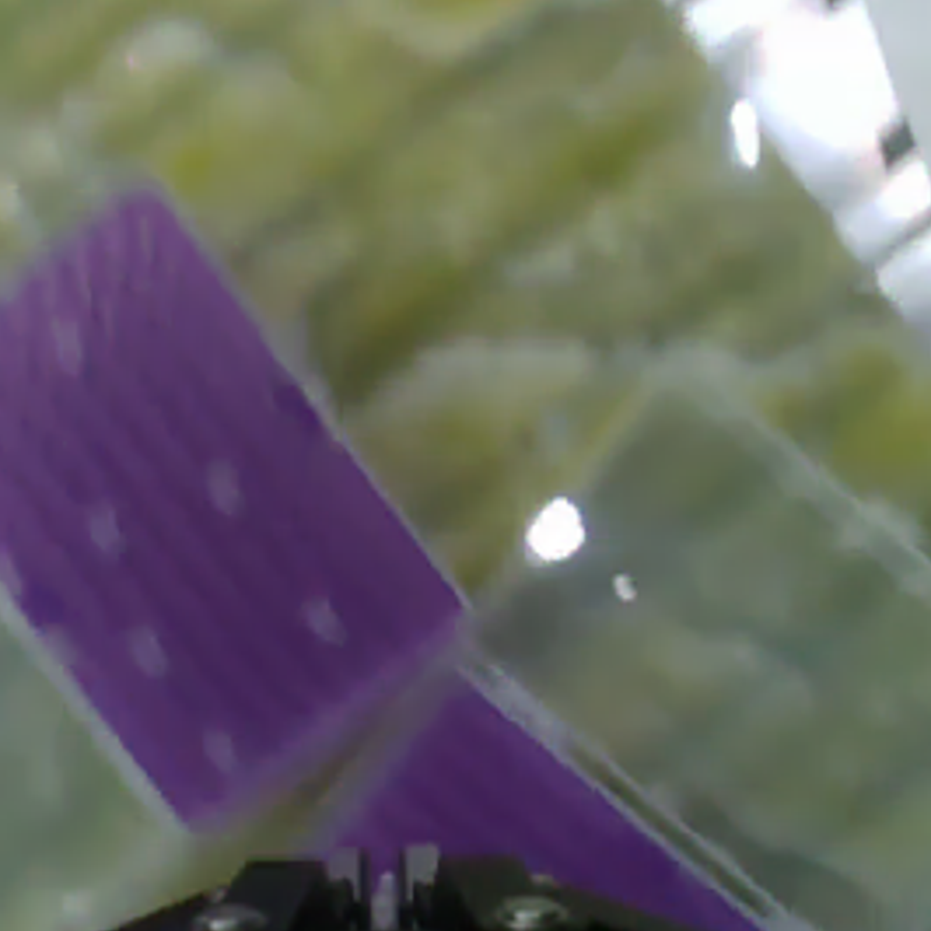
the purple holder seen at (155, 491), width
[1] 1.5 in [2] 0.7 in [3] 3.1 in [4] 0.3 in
3
